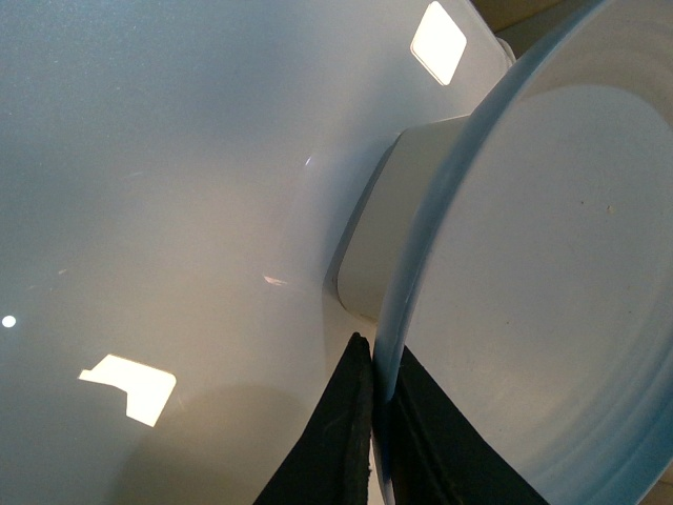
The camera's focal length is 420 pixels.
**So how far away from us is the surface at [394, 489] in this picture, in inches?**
~3 in.

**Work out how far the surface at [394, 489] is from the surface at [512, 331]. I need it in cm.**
~8 cm.

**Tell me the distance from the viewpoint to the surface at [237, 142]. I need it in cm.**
~40 cm.

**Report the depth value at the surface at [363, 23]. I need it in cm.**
~47 cm.

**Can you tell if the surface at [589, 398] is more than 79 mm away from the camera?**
Yes.

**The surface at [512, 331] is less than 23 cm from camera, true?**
Yes.

